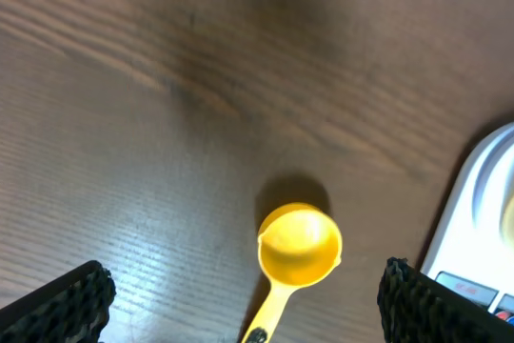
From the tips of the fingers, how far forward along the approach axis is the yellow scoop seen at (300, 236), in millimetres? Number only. 140
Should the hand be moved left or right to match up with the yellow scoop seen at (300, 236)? right
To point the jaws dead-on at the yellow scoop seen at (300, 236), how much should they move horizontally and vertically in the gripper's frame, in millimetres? 43 to the right, then 92 down
